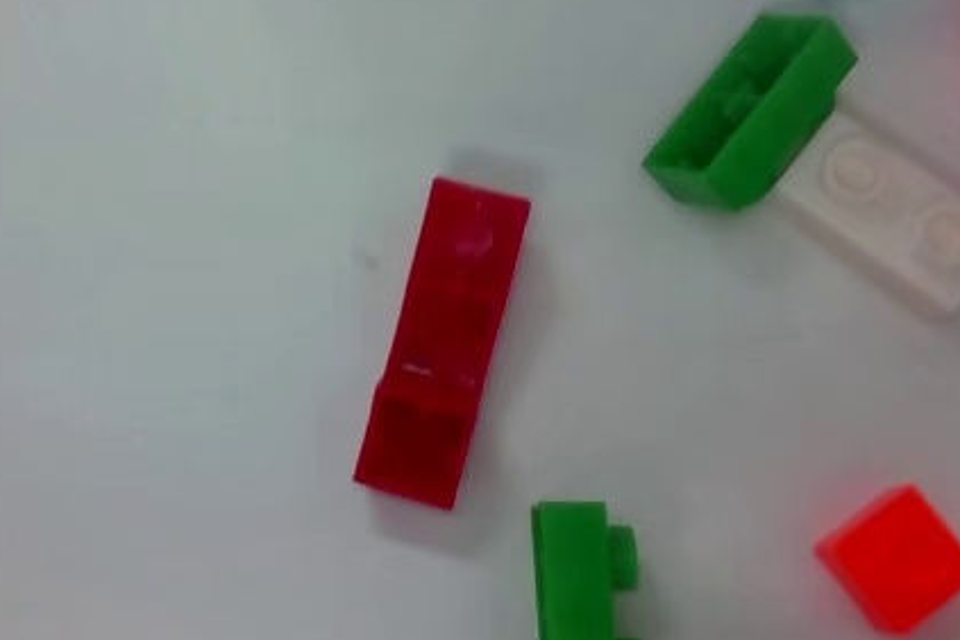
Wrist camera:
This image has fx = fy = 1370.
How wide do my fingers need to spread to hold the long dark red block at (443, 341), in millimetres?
~15 mm.
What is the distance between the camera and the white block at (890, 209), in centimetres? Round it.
~21 cm.
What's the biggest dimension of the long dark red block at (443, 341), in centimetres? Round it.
~5 cm.
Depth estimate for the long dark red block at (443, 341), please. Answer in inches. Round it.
~8 in.
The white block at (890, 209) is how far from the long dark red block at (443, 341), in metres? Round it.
~0.07 m.
